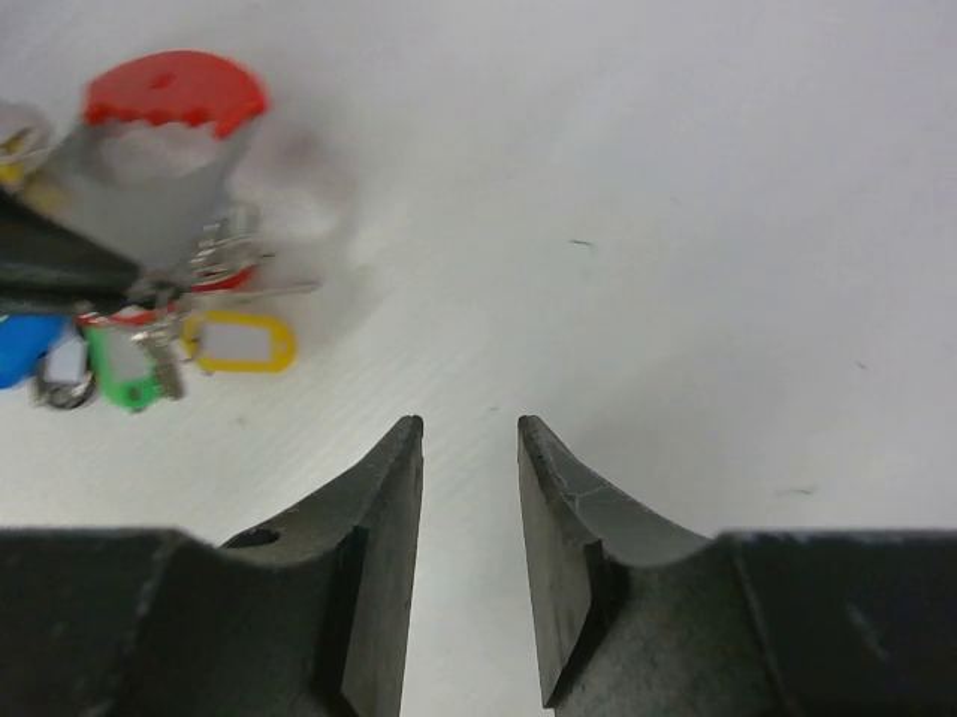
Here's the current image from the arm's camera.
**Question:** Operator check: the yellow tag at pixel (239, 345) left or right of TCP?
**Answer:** left

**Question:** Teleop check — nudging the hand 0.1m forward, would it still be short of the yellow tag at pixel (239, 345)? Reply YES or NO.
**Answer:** NO.

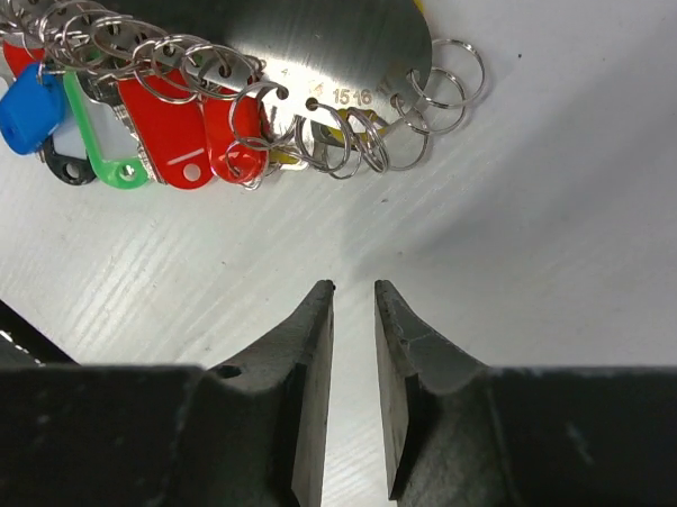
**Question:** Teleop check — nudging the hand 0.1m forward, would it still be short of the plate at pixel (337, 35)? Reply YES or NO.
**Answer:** NO.

